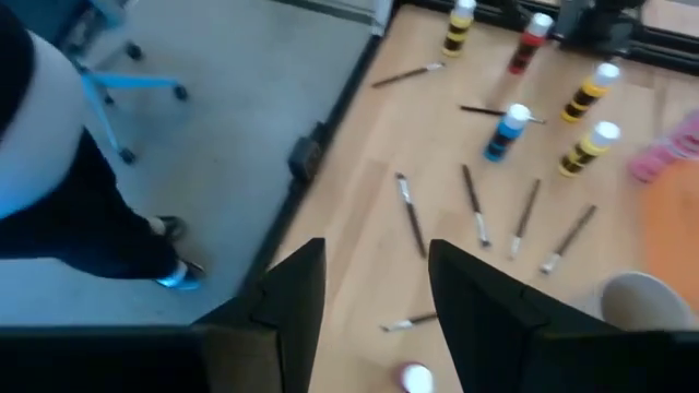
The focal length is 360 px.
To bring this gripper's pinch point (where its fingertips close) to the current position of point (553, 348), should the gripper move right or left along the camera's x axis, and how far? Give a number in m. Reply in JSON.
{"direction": "right", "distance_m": 0.020}

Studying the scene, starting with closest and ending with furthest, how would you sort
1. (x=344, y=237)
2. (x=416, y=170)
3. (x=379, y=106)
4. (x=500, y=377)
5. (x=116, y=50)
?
(x=500, y=377) → (x=344, y=237) → (x=416, y=170) → (x=379, y=106) → (x=116, y=50)

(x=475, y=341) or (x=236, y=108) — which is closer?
(x=475, y=341)

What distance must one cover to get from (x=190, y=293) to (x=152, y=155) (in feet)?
2.18

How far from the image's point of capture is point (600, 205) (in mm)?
516

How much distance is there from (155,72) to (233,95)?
0.45 meters

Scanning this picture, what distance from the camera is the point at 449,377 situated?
423mm

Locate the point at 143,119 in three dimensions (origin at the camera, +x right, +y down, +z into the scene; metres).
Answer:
(-0.960, -0.352, 1.658)

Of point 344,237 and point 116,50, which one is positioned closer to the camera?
point 344,237

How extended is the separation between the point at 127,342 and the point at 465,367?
0.07 metres

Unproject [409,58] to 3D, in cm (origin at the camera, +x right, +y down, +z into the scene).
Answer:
(11.2, -25.0, 64.9)

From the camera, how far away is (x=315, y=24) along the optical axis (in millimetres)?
1928

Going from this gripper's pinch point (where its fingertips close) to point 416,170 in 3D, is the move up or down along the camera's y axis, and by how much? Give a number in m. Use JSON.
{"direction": "up", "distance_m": 0.055}

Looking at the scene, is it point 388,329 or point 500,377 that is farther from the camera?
point 388,329

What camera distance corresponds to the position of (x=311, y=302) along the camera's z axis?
0.273 feet

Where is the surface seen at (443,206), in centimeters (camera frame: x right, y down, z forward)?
(14.1, 1.8, 52.0)

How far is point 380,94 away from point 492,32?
266 millimetres

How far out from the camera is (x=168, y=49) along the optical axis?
6.098 feet

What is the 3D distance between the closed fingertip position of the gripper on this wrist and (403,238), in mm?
399

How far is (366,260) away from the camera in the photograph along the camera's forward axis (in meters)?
0.49

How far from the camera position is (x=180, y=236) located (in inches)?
55.17

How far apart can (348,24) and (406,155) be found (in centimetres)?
161.8

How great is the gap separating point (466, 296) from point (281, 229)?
448mm

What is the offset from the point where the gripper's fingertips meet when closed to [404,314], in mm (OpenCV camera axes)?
(62, 136, 346)

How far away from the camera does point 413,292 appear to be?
467mm

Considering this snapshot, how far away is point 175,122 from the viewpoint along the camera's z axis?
1.65 metres

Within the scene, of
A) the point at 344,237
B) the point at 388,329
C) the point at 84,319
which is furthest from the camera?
the point at 84,319
